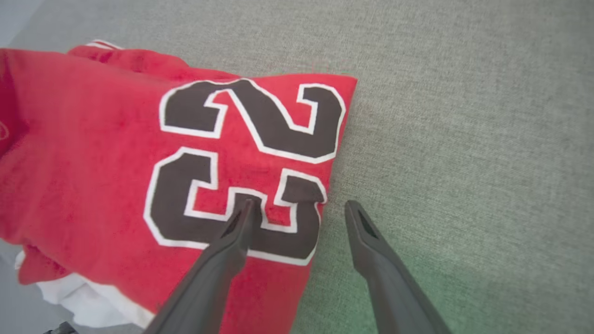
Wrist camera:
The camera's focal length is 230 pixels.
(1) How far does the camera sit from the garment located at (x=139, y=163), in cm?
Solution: 10.1 cm
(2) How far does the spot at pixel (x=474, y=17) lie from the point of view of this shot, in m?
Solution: 0.135 m
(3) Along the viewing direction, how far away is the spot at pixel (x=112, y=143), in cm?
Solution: 10.4 cm
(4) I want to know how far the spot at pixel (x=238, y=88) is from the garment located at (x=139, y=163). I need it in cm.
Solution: 5.5 cm
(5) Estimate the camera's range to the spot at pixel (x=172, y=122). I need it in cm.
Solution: 10.0 cm
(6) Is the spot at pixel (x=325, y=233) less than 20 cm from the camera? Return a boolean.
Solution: true
